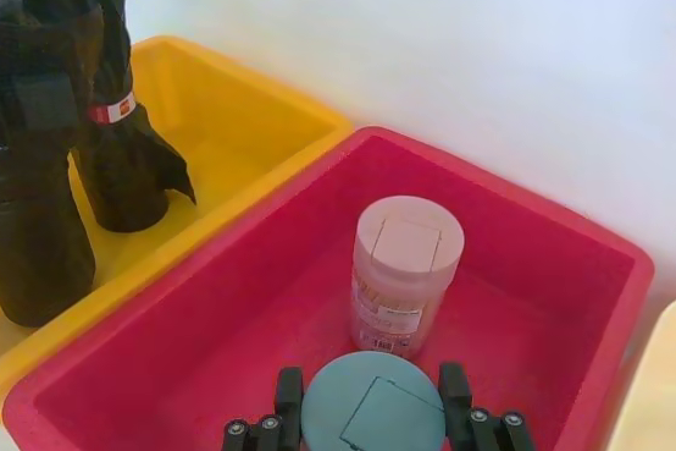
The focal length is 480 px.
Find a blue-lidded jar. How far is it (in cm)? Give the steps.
Pixel: (373, 417)
Edges: (300, 418), (443, 414)
Size in pixels = sqrt((443 - 300)^2 + (418 - 414)^2) = 143 px
Physical size ≈ 4.5 cm
Distance from the camera = focal length * physical size / size in pixels = 480 * 4.5 / 143 = 15.1 cm
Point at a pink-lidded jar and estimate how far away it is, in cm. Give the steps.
Pixel: (405, 271)
Edges: (352, 264), (449, 285)
Size in pixels = sqrt((449 - 352)^2 + (285 - 264)^2) = 99 px
Physical size ≈ 4.5 cm
Distance from the camera = focal length * physical size / size in pixels = 480 * 4.5 / 99 = 21.8 cm
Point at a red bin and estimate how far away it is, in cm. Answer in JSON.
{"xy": [546, 352], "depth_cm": 27.2}
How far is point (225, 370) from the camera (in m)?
0.255
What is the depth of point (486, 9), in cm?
22.7
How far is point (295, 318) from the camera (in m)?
0.278
